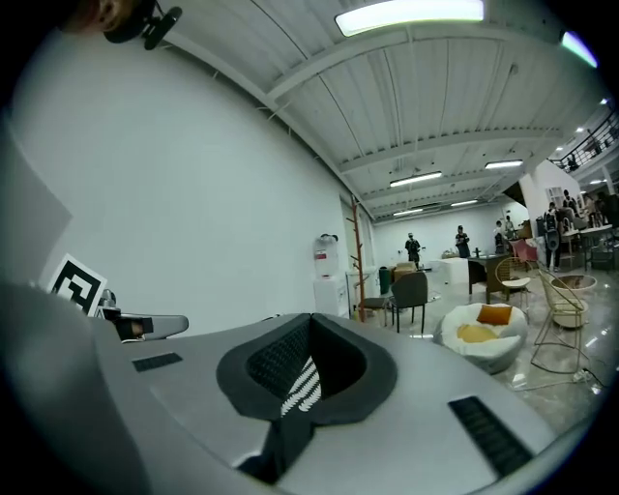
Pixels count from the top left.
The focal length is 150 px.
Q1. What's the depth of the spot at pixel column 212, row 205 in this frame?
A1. Estimated at 819 mm.

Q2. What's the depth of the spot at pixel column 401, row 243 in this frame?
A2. Estimated at 4539 mm.

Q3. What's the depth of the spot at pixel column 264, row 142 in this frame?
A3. Estimated at 1313 mm.

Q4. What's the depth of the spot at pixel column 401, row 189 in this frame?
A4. Estimated at 3604 mm.

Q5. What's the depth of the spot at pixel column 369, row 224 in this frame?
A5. Estimated at 4728 mm.

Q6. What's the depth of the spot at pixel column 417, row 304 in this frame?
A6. Estimated at 1402 mm.

